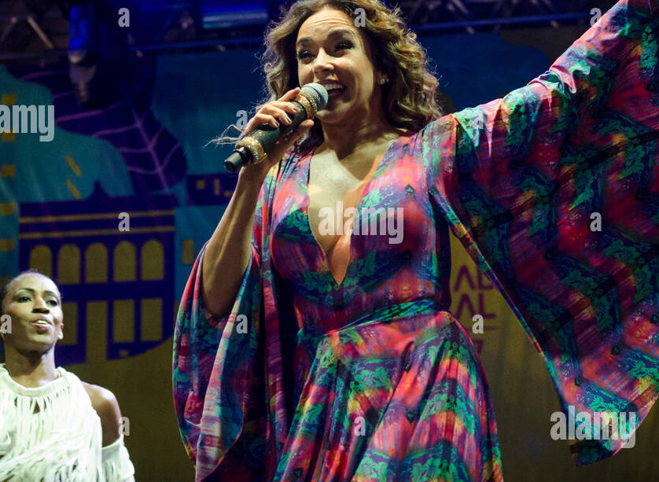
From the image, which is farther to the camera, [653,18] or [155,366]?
[155,366]

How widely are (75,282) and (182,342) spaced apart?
4.33 metres

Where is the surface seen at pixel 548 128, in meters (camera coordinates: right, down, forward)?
(0.50, -0.26, 2.42)

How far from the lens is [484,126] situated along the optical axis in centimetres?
239

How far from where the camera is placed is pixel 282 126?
221cm

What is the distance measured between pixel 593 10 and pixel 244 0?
203 centimetres

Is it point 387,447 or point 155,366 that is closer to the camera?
point 387,447

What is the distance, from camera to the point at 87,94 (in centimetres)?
655

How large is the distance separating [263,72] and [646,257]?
4465mm

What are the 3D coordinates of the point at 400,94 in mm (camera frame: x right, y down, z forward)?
(171, -352, 2559)

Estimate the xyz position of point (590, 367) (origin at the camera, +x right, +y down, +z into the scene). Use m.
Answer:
(0.61, 0.29, 2.45)

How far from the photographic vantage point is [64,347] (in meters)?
6.59

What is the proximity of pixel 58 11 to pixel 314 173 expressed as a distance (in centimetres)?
529

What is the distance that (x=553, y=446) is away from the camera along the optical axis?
244 inches

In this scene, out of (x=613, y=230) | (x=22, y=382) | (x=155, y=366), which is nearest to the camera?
(x=613, y=230)

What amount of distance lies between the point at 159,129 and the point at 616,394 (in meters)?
4.82

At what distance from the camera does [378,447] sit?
2147 millimetres

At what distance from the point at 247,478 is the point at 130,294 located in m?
4.30

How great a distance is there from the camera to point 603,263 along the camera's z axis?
2.51m

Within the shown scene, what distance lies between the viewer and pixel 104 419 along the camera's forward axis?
4.70 m

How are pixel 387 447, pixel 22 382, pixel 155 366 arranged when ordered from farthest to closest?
pixel 155 366, pixel 22 382, pixel 387 447

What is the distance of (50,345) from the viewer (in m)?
4.60
